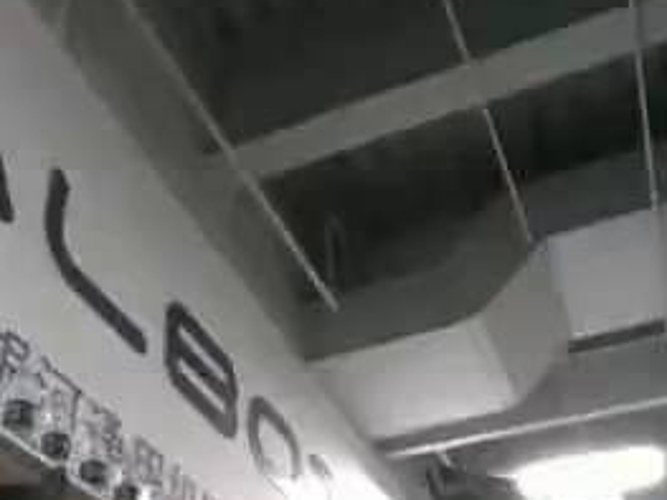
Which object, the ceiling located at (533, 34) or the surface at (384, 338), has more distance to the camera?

the surface at (384, 338)

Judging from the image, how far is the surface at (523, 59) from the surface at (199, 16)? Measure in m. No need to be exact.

about 0.45 m

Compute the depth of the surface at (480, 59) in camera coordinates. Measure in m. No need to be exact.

about 1.14 m

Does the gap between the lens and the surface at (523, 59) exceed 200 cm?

no

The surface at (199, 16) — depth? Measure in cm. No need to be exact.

about 120 cm

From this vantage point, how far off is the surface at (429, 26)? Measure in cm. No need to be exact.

about 119 cm

